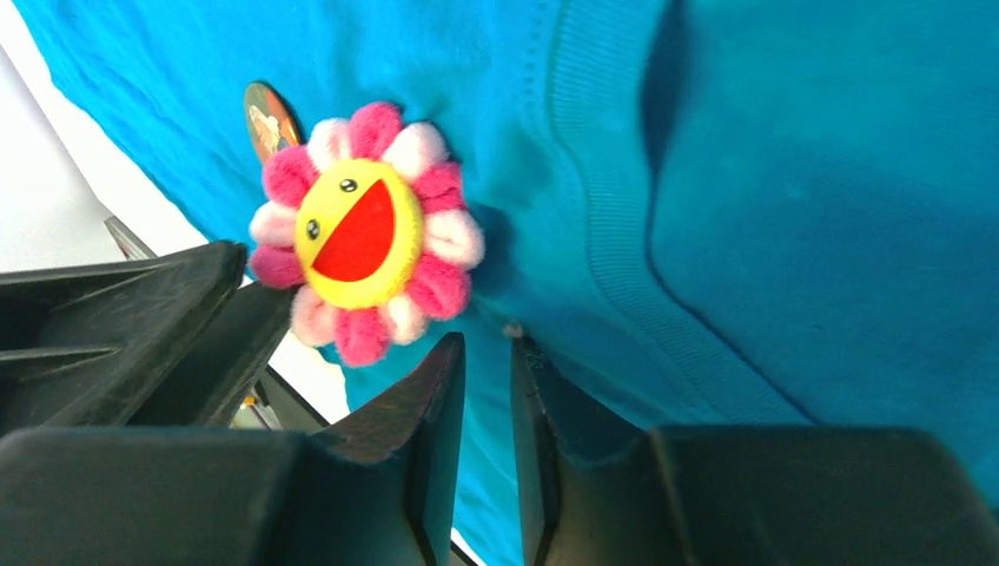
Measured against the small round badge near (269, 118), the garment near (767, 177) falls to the right in the image.
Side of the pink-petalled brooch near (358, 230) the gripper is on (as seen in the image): right
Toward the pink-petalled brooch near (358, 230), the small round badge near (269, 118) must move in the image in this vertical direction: down.
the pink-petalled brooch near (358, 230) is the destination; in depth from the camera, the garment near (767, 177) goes farther
